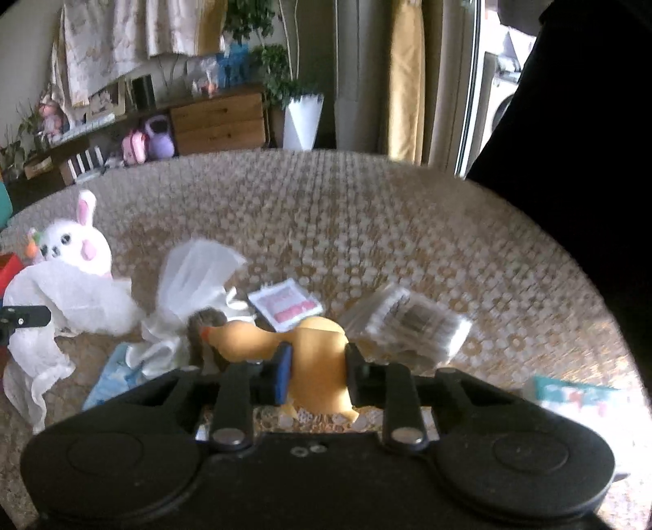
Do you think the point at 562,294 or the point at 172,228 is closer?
the point at 562,294

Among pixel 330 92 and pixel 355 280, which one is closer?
pixel 355 280

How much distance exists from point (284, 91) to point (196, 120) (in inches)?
19.33

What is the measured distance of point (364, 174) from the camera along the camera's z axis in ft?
1.55

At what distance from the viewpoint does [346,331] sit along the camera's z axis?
246 millimetres

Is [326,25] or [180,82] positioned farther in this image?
[180,82]

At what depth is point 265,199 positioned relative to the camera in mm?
416

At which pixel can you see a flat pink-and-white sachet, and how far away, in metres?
(287, 305), 0.258 metres

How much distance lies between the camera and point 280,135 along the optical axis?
5.147ft

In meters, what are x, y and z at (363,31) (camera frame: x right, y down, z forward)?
(0.213, -1.217, 1.115)

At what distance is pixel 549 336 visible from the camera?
0.23 meters

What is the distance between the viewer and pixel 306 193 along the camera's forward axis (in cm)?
42.4

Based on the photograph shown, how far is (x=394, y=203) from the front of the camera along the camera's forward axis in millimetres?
401

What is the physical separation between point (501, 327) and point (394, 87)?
1.35m

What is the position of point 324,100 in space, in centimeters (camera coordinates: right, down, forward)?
(2.5, -104.0, 155.9)

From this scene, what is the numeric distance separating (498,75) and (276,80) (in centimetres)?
117.4

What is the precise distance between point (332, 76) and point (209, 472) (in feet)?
6.08

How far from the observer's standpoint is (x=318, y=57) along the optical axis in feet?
4.51

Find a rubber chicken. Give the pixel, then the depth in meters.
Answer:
(309, 358), 0.125 meters
